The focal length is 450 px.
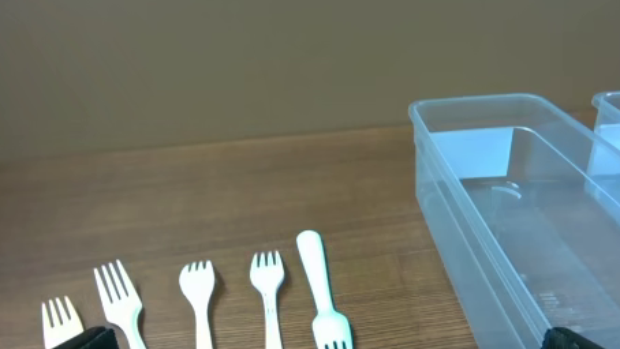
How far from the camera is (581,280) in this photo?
0.337 metres

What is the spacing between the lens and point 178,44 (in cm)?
56.8

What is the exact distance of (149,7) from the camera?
1.787 ft

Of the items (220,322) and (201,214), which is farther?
(201,214)

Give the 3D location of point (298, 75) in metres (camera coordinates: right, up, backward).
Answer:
(-0.015, 0.131, -0.595)

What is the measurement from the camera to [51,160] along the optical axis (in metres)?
0.626

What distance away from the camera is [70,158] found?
2.050ft

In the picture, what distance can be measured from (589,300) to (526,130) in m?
0.179

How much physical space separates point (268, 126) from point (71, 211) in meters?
0.266

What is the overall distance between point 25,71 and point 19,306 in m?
0.335

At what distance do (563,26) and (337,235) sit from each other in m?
0.431

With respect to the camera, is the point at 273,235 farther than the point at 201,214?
No

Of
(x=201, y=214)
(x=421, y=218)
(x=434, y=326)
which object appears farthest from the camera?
(x=201, y=214)

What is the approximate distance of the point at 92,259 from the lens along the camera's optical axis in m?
0.418

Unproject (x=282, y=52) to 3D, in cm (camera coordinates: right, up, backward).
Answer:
(-3.5, 15.7, -58.0)

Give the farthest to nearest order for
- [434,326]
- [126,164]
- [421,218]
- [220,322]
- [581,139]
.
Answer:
[126,164]
[421,218]
[581,139]
[220,322]
[434,326]

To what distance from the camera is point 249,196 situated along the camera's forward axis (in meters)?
0.494

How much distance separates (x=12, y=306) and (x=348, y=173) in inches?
13.57

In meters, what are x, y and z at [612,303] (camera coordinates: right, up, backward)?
(0.226, -0.096, -0.314)

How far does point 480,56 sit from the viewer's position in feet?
1.947

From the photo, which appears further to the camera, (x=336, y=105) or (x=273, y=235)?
(x=336, y=105)

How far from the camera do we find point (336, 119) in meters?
0.630

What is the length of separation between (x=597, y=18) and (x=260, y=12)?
442mm
